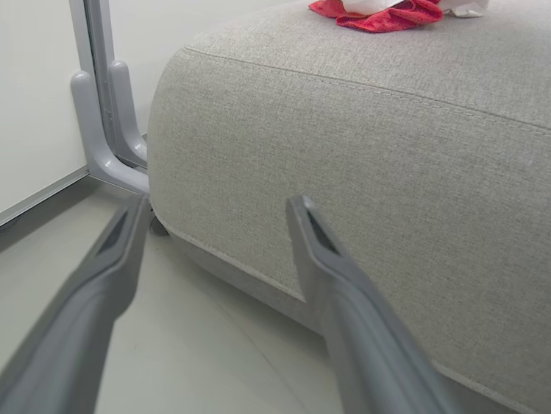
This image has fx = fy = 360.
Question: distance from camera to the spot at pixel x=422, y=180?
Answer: 27.0 cm.

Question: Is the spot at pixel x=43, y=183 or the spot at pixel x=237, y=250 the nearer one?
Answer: The spot at pixel x=237, y=250.

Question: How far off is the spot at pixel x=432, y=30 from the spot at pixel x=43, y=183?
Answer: 56.2 cm.

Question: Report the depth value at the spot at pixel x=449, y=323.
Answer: 31.0 cm.

